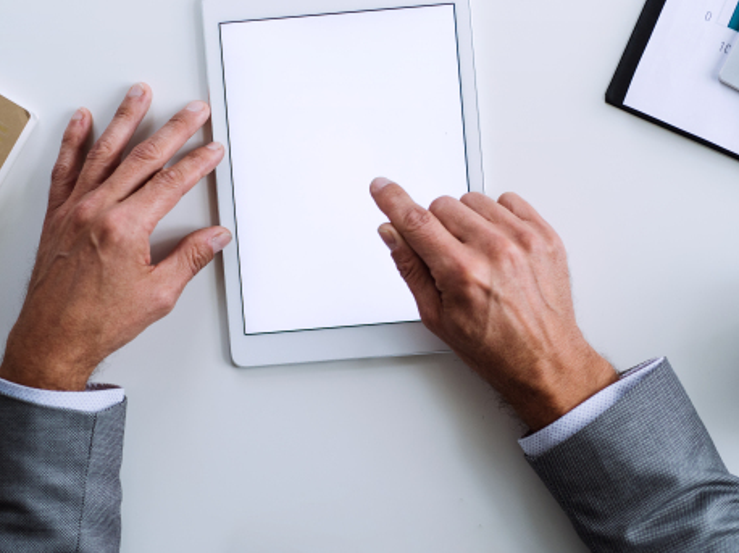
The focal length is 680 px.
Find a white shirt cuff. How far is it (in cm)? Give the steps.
Location: (584, 411)
Edge pixels: (526, 453), (663, 358)
Apparent size = √((663 − 526)² + (453 − 358)²) = 167 px
Physical size ≈ 9.4 cm
Depth = focal length × physical size / apparent size = 680 × 9.4 / 167 = 38.3 cm
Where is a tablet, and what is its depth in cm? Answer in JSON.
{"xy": [326, 153], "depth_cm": 42.1}
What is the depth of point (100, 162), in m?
0.418
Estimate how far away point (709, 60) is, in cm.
42.2
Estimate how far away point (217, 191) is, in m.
0.428
